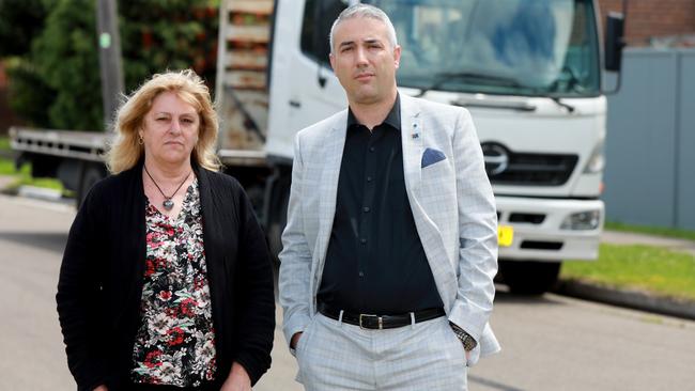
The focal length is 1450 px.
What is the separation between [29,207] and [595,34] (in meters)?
13.0

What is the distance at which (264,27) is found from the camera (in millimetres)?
15828

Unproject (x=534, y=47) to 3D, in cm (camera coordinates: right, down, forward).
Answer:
(156, -124, 1209)

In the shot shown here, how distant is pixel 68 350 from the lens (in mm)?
4230

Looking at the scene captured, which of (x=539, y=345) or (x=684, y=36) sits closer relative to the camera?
(x=539, y=345)

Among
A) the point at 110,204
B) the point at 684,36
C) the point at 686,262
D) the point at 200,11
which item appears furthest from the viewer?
the point at 200,11

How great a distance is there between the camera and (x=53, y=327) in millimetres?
10500

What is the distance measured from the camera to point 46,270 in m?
14.0

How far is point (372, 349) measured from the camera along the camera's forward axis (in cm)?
410

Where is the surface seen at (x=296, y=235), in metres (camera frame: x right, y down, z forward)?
(-0.16, 0.12, 4.43)

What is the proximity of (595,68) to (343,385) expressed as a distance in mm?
8611

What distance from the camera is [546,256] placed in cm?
1196

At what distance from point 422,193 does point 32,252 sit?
12.0 meters

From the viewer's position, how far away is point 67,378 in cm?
851

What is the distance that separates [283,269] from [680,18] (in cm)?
2080

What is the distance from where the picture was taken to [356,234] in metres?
4.14

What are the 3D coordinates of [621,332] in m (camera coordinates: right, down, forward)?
(2.01, 1.01, 10.60)

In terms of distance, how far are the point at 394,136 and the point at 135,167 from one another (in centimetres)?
79

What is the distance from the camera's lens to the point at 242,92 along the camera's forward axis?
15523 mm

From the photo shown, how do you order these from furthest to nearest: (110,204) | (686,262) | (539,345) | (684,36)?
(684,36) → (686,262) → (539,345) → (110,204)

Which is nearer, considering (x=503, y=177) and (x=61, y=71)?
(x=503, y=177)

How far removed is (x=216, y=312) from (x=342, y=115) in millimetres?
699

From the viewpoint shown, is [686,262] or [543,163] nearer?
[543,163]
